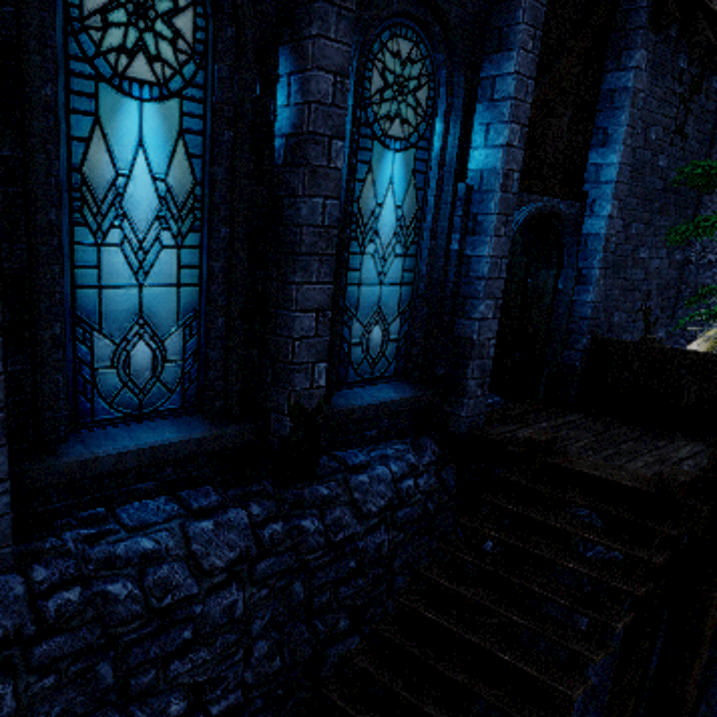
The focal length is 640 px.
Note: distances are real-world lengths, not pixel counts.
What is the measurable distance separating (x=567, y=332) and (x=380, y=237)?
4548mm

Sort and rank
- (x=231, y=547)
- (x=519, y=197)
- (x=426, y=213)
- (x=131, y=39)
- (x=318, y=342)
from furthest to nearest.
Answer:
(x=519, y=197) > (x=426, y=213) > (x=318, y=342) > (x=231, y=547) > (x=131, y=39)

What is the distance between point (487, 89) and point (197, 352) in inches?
182

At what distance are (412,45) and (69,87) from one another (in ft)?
12.6

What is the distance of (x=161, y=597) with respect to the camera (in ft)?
16.1

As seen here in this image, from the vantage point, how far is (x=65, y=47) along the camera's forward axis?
4.34 meters

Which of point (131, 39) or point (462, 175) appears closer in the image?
point (131, 39)

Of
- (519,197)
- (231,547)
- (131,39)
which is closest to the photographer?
(131,39)

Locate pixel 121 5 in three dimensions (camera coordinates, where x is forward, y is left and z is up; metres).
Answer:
(4.60, 1.71, 2.49)

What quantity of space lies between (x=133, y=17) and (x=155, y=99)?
0.54 meters

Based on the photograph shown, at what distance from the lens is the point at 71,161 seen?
14.7 ft

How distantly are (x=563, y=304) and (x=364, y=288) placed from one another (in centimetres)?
426

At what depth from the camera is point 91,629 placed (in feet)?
14.7

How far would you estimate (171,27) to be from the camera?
16.2 feet

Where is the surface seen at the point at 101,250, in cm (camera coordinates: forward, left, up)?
(475, 198, 81)

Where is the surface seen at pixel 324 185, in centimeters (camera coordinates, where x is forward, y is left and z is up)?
(570, 34, 146)

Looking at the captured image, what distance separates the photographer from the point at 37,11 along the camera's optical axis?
401cm

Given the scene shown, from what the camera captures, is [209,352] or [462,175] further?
[462,175]

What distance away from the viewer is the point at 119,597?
15.1 ft

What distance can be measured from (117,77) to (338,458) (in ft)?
13.9

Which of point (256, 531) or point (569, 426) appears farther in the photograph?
point (569, 426)

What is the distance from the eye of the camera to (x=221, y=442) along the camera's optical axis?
18.6ft

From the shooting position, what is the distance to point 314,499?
6.35m
